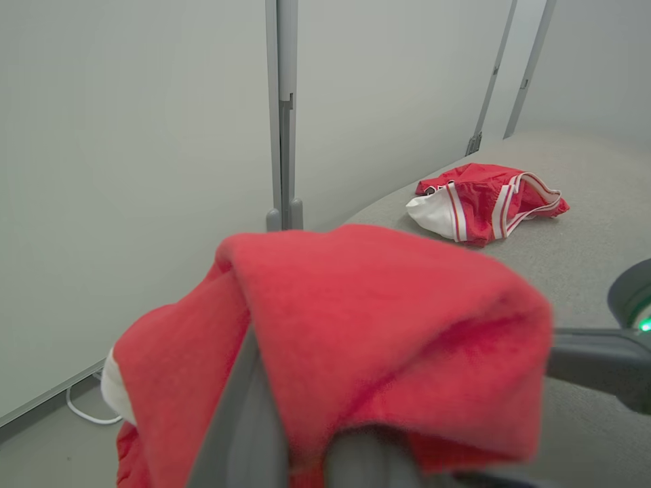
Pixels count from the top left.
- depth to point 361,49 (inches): 31
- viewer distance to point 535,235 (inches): 20
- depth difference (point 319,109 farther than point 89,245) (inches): 10
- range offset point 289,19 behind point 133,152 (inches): 4
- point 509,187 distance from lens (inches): 18
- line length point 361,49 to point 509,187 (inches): 21
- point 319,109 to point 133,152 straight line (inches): 17
